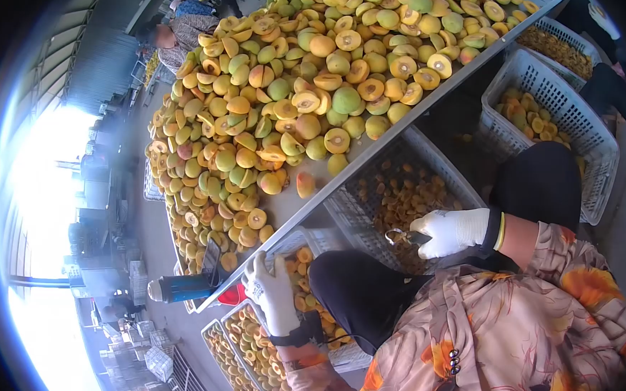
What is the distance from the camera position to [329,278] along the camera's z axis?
1.558 feet

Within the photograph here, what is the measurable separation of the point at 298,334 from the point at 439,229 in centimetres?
31.0

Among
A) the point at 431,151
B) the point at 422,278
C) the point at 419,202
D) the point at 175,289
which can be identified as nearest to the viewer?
the point at 422,278

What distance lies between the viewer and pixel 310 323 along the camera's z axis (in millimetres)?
388

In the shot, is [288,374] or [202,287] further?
[202,287]

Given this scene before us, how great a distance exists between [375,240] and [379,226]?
0.098 m

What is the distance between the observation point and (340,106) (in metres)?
0.461

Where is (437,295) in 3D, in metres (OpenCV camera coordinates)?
(0.192, 0.155, 0.277)

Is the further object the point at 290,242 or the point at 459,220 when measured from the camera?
the point at 290,242

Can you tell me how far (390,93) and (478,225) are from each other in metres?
0.336

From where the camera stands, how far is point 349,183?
3.098 ft

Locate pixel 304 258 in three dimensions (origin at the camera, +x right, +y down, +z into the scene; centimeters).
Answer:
(-3.7, 25.9, 88.0)

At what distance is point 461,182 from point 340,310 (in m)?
0.435

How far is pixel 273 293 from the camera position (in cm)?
38.1

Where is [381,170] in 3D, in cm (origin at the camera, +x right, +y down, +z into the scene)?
(27.6, -10.4, 85.2)

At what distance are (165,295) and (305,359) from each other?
55.6cm

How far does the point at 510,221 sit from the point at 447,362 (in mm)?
215

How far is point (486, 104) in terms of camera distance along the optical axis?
0.424 metres

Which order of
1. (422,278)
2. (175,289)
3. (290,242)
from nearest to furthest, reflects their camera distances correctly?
(422,278) → (175,289) → (290,242)

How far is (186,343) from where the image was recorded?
1.835 m

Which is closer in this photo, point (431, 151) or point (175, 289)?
point (431, 151)

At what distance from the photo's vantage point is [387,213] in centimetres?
80.9

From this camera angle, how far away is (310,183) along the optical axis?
508mm
